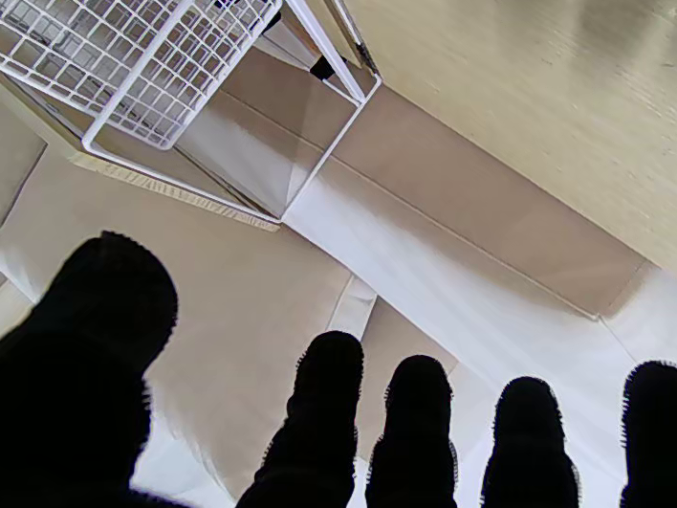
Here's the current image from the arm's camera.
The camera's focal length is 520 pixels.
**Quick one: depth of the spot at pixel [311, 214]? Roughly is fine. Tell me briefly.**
It's about 50 centimeters away.

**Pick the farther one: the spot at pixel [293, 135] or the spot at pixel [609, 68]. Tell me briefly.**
I'd go with the spot at pixel [293, 135].

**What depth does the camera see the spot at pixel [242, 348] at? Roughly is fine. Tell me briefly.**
It's 51 centimeters away.

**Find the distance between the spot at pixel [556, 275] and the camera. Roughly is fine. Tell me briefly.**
Depth: 44 centimeters.

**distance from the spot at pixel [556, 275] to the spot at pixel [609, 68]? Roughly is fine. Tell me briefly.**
27 centimeters

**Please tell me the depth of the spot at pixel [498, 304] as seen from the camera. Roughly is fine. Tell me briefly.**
45 centimeters, roughly.

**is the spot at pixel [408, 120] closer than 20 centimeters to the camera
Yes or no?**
no

